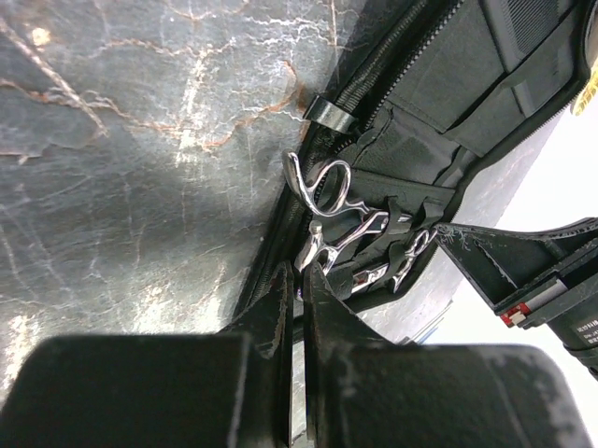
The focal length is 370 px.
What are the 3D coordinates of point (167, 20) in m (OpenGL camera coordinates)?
(-0.030, 0.045, -0.079)

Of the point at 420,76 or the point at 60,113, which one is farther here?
the point at 420,76

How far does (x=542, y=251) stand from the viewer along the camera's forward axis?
0.265m

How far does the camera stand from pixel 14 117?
2.69 inches

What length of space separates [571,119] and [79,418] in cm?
77.4

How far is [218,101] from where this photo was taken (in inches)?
3.92

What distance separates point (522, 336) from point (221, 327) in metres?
0.742

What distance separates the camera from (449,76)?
15.5 cm

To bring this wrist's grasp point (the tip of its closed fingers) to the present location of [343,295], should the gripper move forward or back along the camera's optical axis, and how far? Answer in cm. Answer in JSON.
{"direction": "forward", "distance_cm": 5.9}

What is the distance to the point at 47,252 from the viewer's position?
86 millimetres

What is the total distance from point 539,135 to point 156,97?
0.590 metres

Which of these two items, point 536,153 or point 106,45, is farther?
point 536,153

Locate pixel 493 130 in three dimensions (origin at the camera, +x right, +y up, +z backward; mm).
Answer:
(129, 65, -247)

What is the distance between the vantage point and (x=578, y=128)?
0.610m

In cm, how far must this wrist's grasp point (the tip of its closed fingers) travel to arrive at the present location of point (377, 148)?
6.5

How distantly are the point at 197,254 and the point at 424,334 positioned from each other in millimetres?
652

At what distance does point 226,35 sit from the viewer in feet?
0.300

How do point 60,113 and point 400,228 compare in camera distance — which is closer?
point 60,113

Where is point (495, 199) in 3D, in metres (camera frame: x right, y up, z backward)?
(0.273, 0.038, -0.520)

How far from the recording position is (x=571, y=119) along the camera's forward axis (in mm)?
614

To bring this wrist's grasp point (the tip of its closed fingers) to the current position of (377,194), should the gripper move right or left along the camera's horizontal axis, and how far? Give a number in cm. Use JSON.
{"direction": "right", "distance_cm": 3.9}

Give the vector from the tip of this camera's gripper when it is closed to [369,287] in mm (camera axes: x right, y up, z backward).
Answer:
(46, -25, -104)

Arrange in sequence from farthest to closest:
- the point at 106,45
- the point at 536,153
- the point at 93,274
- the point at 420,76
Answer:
the point at 536,153 → the point at 420,76 → the point at 93,274 → the point at 106,45

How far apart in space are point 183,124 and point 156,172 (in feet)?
0.047

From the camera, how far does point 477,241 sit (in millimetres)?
290

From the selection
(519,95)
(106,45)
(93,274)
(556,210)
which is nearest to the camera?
(106,45)

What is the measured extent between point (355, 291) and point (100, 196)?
0.594ft
